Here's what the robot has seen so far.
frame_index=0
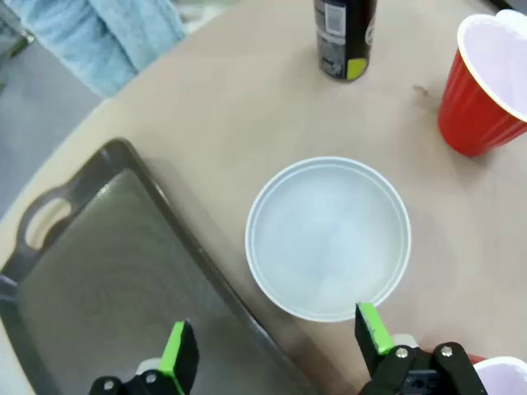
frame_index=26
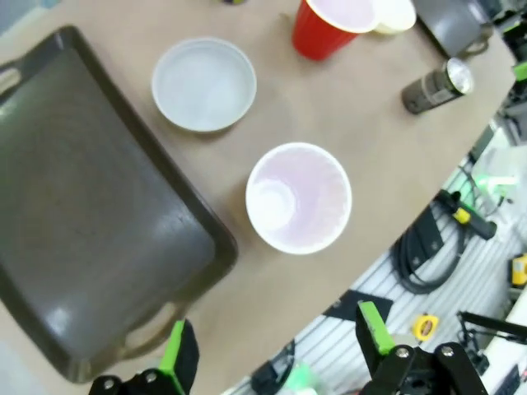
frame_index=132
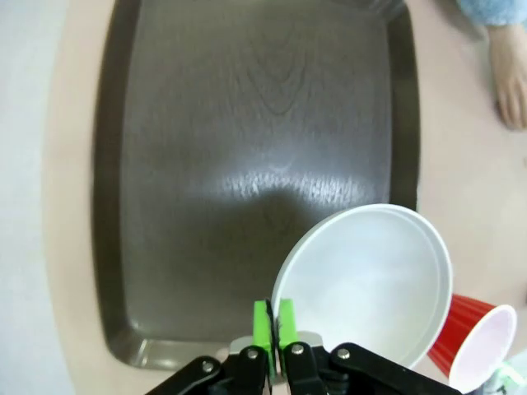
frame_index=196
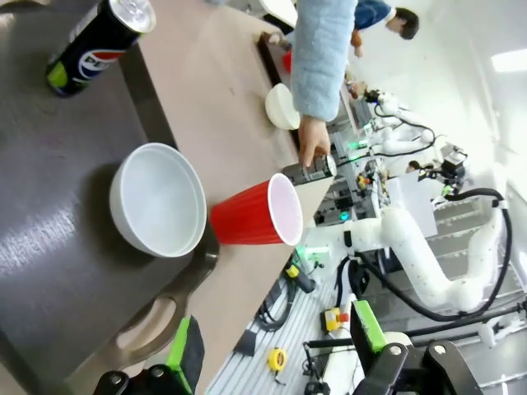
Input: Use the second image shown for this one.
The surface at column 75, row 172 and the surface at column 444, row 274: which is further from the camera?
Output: The surface at column 444, row 274.
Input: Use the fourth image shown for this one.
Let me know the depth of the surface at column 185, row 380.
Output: 3.4 inches.
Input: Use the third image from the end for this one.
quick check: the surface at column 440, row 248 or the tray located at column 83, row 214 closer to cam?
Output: The tray located at column 83, row 214.
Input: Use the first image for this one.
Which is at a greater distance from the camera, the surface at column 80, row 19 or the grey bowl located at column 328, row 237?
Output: The surface at column 80, row 19.
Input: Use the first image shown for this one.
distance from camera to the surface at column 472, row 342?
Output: 7.7 inches.
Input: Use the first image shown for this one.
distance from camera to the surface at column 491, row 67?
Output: 6.6 inches.
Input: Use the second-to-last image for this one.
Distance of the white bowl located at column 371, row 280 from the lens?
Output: 6.4 inches.
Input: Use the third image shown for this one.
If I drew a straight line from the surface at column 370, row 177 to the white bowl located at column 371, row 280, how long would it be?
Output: 5.1 inches.
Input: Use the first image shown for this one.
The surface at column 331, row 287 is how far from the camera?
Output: 9.0 inches.
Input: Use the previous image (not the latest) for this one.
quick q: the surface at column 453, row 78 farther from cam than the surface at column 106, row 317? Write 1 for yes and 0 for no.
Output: 1
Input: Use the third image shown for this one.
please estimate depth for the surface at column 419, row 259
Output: 6.0 inches.
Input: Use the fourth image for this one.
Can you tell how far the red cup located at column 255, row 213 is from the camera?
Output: 14.4 inches.
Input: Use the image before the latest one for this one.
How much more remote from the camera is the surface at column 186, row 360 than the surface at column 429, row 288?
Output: 3.6 inches.
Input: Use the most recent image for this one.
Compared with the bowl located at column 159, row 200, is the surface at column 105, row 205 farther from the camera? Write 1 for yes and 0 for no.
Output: 0
